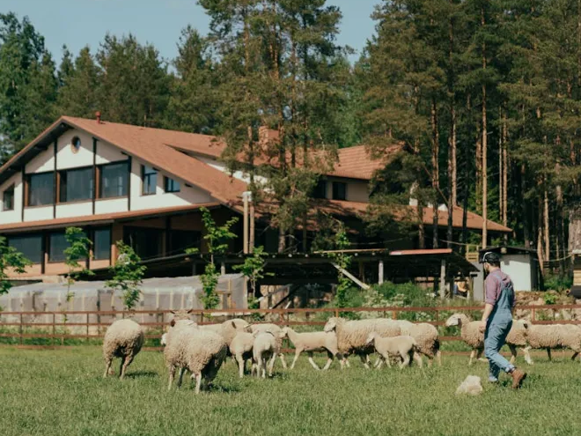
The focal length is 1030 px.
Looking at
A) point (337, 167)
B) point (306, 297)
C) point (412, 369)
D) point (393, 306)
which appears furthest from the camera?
point (337, 167)

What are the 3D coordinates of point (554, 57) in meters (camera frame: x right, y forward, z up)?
(12.56, 48.57, 7.63)

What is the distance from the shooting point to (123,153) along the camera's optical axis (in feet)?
163

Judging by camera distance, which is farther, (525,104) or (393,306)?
(525,104)

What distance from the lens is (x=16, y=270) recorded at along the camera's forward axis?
44425 mm

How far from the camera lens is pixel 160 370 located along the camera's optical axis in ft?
66.4

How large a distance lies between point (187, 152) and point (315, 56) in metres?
9.57

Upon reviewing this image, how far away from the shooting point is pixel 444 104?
175ft

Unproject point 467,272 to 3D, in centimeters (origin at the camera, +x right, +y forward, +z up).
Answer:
(767, 4445, -237)

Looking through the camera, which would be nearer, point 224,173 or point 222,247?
point 222,247

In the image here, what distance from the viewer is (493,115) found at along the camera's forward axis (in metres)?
61.7

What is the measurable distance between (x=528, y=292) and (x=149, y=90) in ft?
137

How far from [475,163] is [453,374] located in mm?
51884

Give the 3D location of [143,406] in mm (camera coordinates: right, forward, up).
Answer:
(-1875, 13178, -2411)

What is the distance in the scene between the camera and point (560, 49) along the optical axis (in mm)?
49405

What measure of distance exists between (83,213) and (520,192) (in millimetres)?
30660

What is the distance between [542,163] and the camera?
5048 centimetres

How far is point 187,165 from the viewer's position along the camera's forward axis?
165ft

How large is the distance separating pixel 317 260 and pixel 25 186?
72.6 ft

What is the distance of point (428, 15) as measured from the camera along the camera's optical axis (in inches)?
1975

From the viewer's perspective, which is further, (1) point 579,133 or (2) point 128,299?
(1) point 579,133

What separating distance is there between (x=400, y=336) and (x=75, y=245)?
2100 centimetres

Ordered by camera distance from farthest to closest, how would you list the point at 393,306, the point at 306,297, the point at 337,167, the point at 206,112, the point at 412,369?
the point at 206,112 > the point at 337,167 > the point at 306,297 > the point at 393,306 > the point at 412,369
